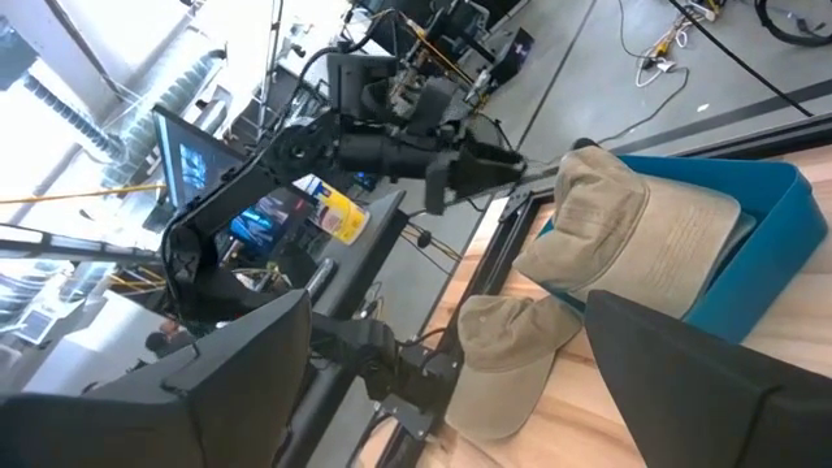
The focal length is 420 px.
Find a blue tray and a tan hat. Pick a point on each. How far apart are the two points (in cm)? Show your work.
Blue tray: pixel (770, 187), depth ≈ 34.8 cm
Tan hat: pixel (515, 330), depth ≈ 50.5 cm
Gap in the image plane ≈ 23.4 cm
Depth gap = 50.5 − 34.8 = 15.7 cm
Straight-line distance = √(gap in the image plane² + depth gap²) = √(23.4² + 15.7²) = 28.2 cm
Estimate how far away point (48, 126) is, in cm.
347.2
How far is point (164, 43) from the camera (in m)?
4.398
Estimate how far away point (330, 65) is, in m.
0.448
